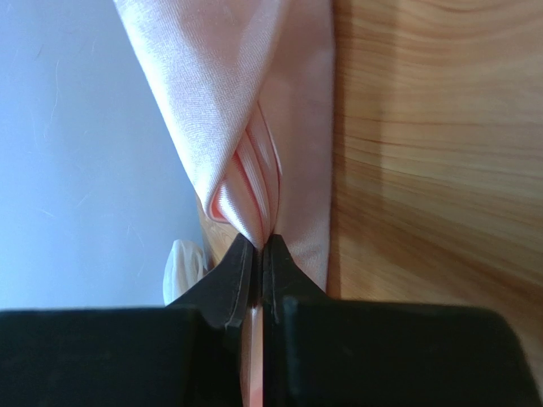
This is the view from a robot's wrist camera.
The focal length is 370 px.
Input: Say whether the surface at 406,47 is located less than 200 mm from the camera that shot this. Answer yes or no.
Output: yes
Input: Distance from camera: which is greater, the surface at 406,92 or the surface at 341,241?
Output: surface at 341,241
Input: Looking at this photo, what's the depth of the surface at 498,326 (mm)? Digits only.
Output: 33
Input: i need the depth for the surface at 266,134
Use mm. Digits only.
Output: 141
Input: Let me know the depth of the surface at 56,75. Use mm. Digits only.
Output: 522
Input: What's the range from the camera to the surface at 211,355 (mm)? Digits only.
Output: 47
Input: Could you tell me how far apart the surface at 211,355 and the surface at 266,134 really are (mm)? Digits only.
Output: 105
